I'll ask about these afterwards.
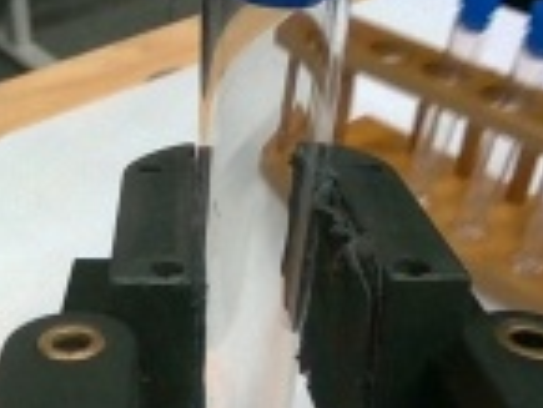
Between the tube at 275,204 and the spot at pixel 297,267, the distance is 0.8 centimetres.
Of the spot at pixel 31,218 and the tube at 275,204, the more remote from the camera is the spot at pixel 31,218.
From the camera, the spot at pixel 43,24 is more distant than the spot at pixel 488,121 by 176.9 centimetres.
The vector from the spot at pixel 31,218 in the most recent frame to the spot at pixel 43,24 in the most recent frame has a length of 184.7 centimetres.
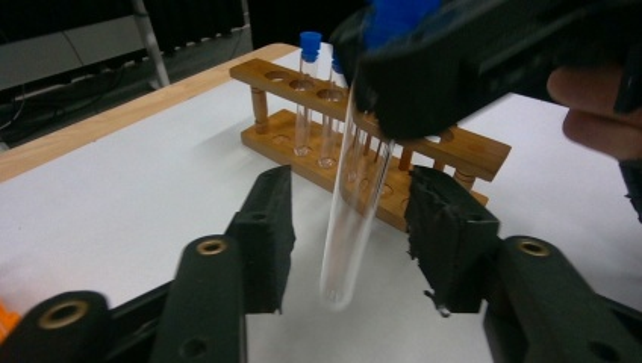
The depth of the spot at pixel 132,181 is 31.4 centimetres.
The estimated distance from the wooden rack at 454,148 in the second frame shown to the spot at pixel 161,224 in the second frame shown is 23.5 centimetres.
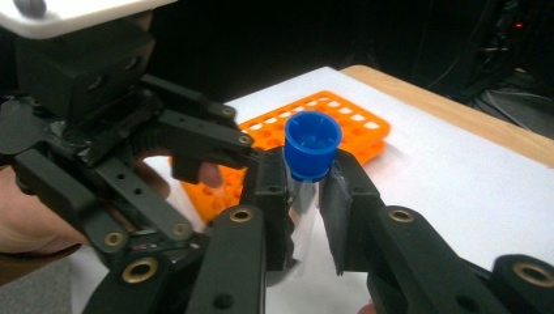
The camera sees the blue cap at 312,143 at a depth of 7.8 centimetres.
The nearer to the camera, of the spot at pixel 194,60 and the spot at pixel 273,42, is the spot at pixel 194,60.
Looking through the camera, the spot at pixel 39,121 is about 11.9 centimetres away.
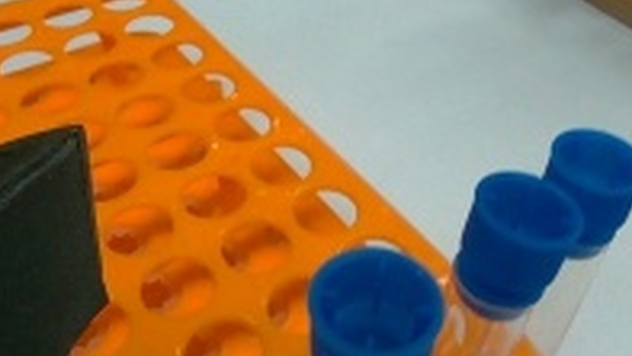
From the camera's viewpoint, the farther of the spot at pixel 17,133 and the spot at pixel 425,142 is the spot at pixel 425,142.
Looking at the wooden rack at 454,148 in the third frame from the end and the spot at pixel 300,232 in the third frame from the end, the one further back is the spot at pixel 300,232 in the third frame from the end.
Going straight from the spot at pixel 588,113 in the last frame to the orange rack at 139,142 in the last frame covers 19.9 centimetres.
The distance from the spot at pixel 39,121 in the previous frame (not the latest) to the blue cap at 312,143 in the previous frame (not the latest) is 11.8 centimetres.
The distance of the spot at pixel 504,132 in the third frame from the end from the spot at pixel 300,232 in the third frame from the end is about 27.5 centimetres.
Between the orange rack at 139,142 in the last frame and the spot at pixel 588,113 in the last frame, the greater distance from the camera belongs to the spot at pixel 588,113 in the last frame.
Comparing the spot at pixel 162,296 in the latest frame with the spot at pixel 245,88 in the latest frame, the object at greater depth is the spot at pixel 245,88 in the latest frame.
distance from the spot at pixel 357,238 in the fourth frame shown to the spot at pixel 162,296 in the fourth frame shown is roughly 5.3 centimetres
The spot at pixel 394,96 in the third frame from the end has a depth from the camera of 6.9 centimetres.
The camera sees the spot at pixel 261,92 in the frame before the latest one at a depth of 53.0 centimetres.
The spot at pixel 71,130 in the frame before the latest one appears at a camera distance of 12.3 centimetres.
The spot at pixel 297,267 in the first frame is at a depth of 8.4 centimetres.
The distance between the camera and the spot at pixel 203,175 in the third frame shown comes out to 19.0 centimetres.
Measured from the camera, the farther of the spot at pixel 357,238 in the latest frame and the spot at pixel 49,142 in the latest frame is the spot at pixel 357,238 in the latest frame.
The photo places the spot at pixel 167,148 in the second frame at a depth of 35.3 centimetres.
